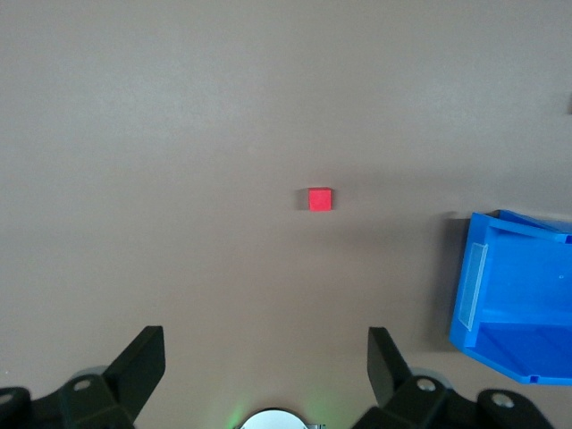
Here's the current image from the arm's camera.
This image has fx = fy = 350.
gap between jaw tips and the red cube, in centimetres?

42.6

